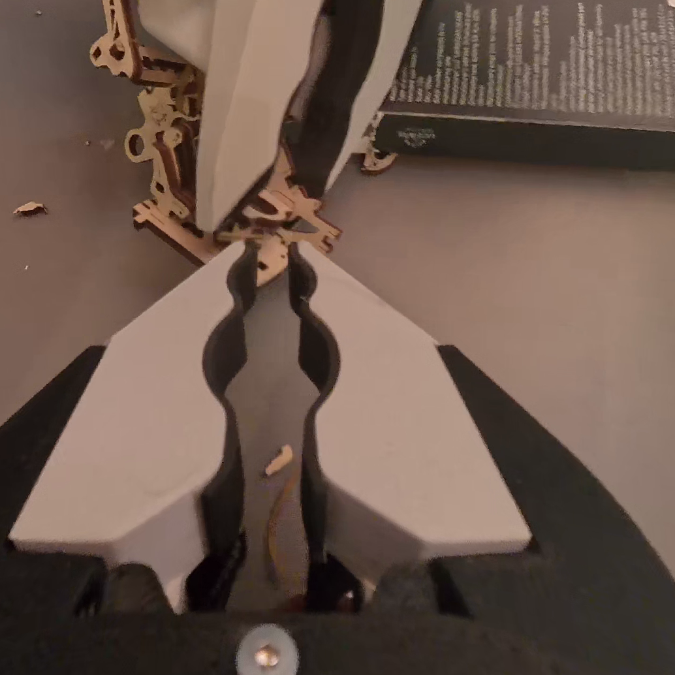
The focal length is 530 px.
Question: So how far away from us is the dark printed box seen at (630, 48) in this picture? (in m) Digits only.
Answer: 0.189

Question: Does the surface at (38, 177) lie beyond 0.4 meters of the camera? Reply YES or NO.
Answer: NO

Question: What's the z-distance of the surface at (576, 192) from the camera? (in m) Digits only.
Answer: 0.203

